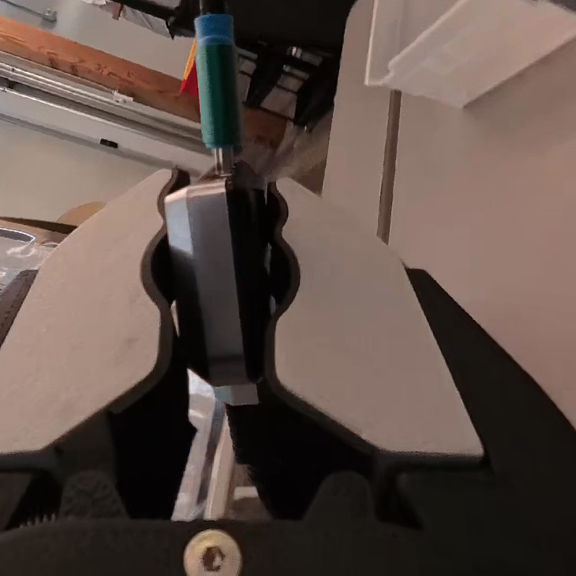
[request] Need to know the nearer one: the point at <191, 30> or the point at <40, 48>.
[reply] Closer: the point at <191, 30>
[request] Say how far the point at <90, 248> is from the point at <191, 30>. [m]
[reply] About 0.962 m apart.
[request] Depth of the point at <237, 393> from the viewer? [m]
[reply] 0.105 m or so.
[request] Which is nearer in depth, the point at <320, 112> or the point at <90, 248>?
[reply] That would be the point at <90, 248>.
